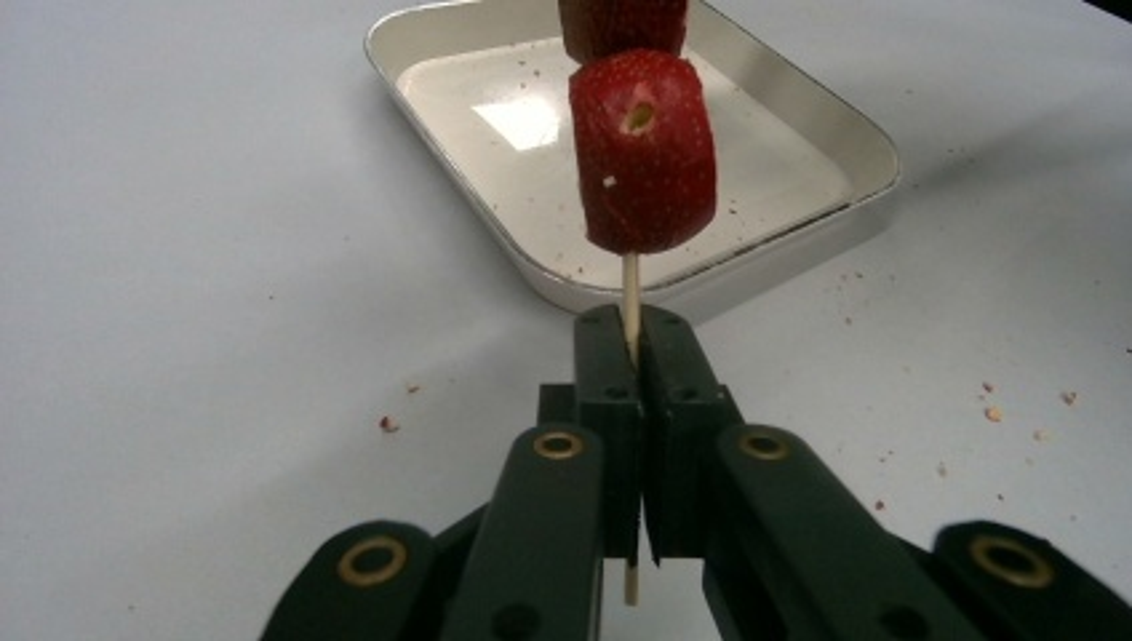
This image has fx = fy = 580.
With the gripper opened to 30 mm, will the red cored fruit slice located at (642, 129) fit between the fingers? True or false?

true

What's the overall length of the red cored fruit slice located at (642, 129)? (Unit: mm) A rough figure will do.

My estimate is 29 mm.

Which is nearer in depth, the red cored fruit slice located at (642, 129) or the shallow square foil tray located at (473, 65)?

Going with the red cored fruit slice.

